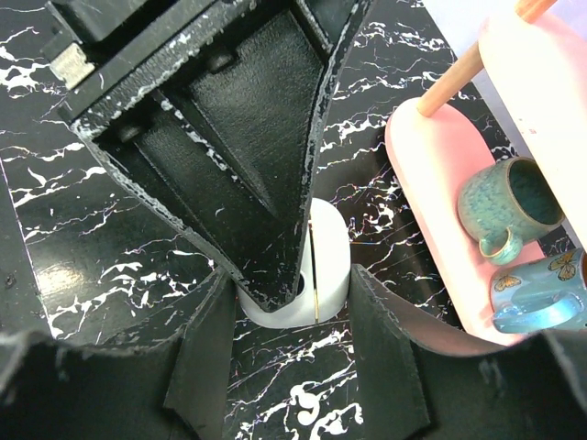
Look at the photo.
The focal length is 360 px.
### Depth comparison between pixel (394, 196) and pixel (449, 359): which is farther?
pixel (394, 196)

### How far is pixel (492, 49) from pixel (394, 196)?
20.4cm

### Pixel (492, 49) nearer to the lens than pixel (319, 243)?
no

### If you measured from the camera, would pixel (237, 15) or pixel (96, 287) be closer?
pixel (237, 15)

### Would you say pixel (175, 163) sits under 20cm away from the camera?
yes

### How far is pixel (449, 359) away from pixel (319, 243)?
8.3cm

